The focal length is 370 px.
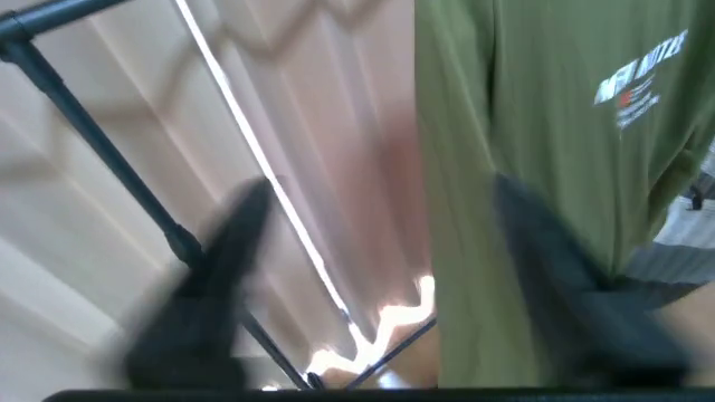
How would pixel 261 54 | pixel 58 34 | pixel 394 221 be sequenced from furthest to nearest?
pixel 394 221 → pixel 261 54 → pixel 58 34

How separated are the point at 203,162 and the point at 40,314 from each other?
372 mm

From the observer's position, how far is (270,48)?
0.577m

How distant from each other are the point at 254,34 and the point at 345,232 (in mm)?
485

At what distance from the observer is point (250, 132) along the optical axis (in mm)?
628

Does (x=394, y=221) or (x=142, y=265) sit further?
(x=394, y=221)

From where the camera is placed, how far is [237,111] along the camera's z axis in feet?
1.964

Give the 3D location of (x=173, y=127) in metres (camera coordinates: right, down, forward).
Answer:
(-0.282, -0.113, 0.568)

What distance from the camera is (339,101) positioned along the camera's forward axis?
2.268ft

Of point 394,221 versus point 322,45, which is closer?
point 322,45

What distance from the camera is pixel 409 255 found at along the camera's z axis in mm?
1038

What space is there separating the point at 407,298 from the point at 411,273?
0.114 m

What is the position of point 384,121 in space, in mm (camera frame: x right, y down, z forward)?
(67, -166, 763)

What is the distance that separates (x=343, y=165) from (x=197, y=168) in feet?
0.957

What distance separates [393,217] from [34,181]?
700 millimetres

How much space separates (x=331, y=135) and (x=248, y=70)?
20.8cm

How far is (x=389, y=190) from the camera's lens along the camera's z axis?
2.868ft

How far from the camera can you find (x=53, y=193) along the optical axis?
1.725 feet

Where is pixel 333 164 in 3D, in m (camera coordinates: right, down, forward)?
(-0.041, -0.074, 0.761)

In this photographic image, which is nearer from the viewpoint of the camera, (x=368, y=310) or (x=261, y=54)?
(x=261, y=54)

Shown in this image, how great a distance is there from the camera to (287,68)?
608 mm

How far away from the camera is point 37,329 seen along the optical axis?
2.013 ft

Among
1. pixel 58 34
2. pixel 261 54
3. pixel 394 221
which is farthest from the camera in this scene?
pixel 394 221
